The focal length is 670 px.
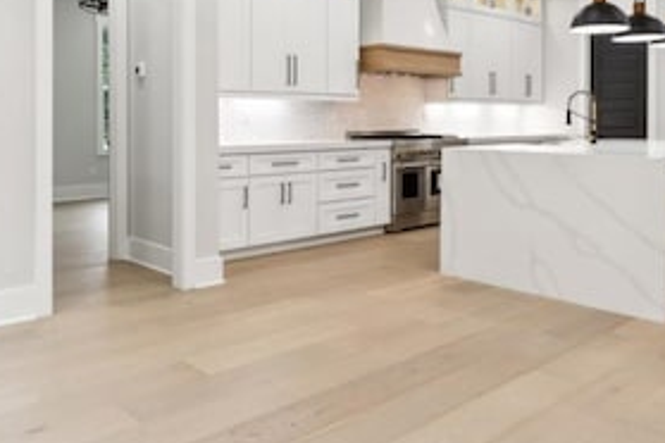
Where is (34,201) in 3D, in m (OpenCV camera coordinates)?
(-1.57, -0.12, 3.49)

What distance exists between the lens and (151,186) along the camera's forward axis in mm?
4636

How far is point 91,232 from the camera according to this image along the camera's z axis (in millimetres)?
6192

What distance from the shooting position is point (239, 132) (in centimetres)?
566

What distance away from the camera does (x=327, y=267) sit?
4854 mm

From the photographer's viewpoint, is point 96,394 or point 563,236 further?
point 563,236

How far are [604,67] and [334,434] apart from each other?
22.6ft

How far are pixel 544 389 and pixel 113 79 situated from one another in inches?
146

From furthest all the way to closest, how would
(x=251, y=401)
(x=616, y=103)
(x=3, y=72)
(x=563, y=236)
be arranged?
(x=616, y=103), (x=563, y=236), (x=3, y=72), (x=251, y=401)

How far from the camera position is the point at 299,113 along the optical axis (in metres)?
6.10

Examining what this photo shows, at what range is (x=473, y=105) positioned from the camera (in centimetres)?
798

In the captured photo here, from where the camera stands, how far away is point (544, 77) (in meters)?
8.41

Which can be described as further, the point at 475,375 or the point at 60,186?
the point at 60,186

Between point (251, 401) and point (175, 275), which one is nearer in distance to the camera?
point (251, 401)

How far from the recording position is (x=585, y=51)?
26.2 ft

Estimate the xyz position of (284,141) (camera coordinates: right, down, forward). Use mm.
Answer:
(-440, -742, 5982)

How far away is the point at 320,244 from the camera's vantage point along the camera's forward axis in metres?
5.73

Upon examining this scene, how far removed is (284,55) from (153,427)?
148 inches

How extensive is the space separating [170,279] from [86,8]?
17.2 ft

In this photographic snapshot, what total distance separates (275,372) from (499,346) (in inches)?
41.9

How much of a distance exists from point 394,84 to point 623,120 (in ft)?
9.30

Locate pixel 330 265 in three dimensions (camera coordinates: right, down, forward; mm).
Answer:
(-28, 292, 4936)

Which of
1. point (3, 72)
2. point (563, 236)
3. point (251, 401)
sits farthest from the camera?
point (563, 236)
